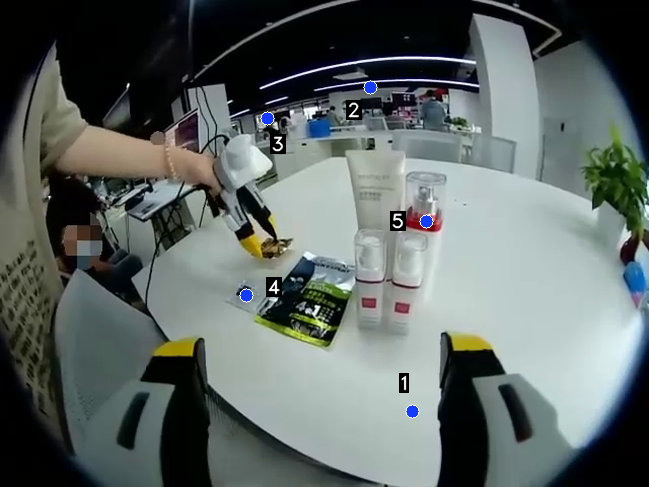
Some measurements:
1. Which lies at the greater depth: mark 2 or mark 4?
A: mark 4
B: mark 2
B
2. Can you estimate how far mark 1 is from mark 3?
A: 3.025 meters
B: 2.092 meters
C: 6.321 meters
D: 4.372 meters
C
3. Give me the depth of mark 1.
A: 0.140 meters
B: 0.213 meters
A
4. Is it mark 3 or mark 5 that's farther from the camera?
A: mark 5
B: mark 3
B
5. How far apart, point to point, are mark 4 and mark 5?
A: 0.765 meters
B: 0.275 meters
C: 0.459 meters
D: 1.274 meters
B
